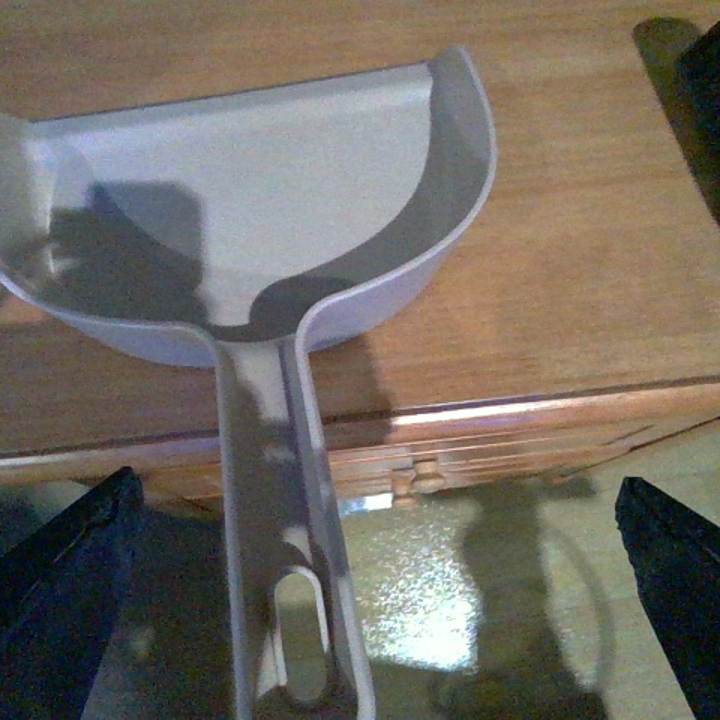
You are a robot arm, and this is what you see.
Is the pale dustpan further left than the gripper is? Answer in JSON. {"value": true}
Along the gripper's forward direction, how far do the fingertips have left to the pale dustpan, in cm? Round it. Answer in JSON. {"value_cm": 21}
